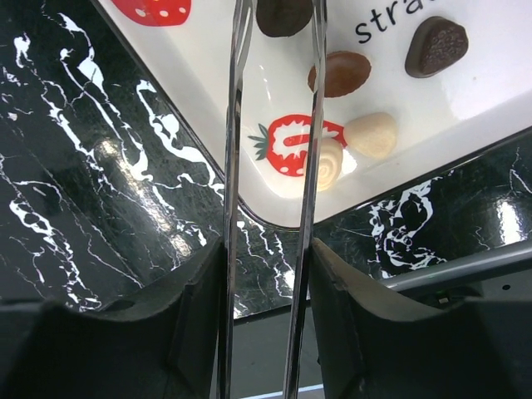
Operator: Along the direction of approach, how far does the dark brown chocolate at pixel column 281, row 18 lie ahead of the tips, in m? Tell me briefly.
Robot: Still 0.113 metres.
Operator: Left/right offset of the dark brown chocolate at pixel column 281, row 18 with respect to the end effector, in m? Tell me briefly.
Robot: 0.009 metres to the right, more or less.
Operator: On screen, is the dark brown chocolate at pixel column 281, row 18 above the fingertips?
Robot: Yes.
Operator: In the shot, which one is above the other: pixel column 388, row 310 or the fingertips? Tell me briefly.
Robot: The fingertips appear above pixel column 388, row 310 in the shot.
